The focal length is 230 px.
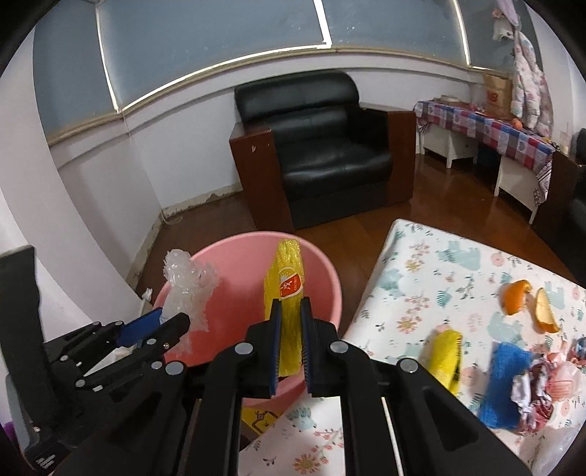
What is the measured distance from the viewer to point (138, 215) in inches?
50.65

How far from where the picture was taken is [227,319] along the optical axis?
34.8 centimetres

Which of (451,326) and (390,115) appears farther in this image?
(390,115)

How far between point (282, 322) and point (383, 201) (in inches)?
46.04

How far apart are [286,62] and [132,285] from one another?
66.73 inches

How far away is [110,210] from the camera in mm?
988

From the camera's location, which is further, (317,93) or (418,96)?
(418,96)

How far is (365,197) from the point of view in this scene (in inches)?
42.84

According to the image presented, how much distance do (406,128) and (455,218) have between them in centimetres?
56.9

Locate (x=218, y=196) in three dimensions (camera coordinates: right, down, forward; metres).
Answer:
(-0.578, -0.418, 1.690)

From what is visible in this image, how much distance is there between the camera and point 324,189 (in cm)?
98.8

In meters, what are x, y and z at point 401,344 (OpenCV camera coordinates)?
(0.108, 0.094, 0.189)

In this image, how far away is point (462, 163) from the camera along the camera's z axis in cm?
149.0

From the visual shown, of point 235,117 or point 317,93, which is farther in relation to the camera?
point 235,117

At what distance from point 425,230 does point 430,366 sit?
0.641 ft

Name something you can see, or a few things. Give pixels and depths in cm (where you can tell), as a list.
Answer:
- yellow foam net (288,293)
- blue net (504,388)
- patterned cloth (421,263): 25.2 cm
- wrap (187,289): 18.9 cm

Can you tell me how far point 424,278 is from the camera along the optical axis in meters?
0.237

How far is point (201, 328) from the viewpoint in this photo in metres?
0.186
